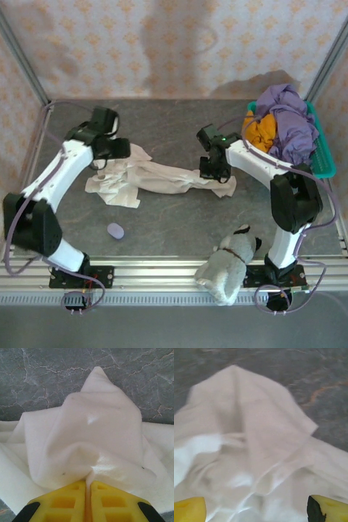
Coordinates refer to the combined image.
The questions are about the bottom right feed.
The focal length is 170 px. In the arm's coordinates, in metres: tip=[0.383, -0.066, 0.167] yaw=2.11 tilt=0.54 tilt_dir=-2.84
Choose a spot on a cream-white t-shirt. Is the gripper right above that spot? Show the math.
Cream-white t-shirt: pixel (247, 445)
Spot straight below the gripper: (244, 478)
Error right in the image: about 0.004 m
Error up in the image: about 0.036 m
Image right, in the arm's axes = (cos(yaw), sin(yaw)) = (cos(2.11), sin(2.11)) = (-0.513, 0.858)
Image up, in the arm's axes = (-sin(yaw), cos(yaw)) = (-0.858, -0.513)
Move = error right * image right + error up * image up = 0.004 * (-0.513, 0.858) + 0.036 * (-0.858, -0.513) = (-0.033, -0.015) m
Goal = tip + move = (0.383, -0.066) + (-0.033, -0.015) = (0.350, -0.081) m
Length of the move = sqrt((-0.033)^2 + (-0.015)^2) = 0.036 m
Lined up (within 0.02 m)? 0.036 >= 0.02, so no
